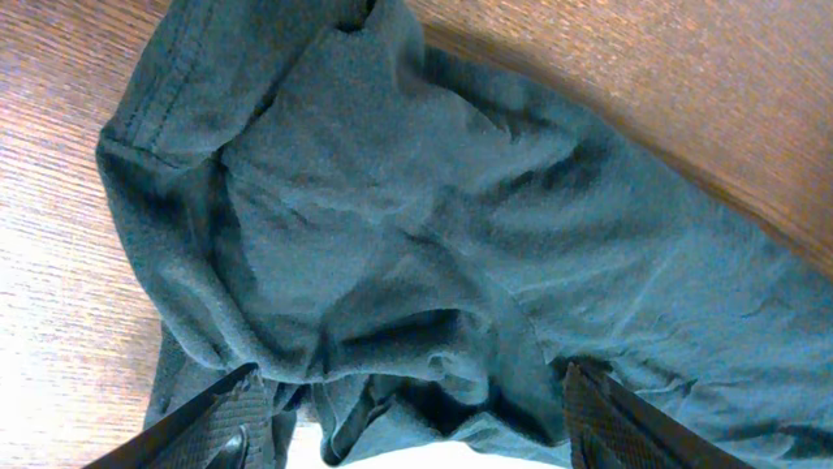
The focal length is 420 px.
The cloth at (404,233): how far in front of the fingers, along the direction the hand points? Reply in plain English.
Projected onto the approach axis, the distance from the fingertips to the cloth at (404,233) comes to 9.3cm.
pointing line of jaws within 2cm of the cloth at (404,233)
Yes.
